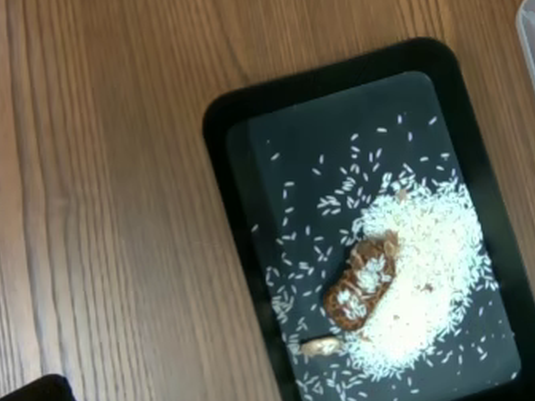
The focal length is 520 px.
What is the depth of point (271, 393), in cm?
38.7
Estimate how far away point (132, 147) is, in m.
0.395
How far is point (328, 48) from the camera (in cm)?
40.3
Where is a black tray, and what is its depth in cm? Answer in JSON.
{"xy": [282, 123], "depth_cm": 39.6}
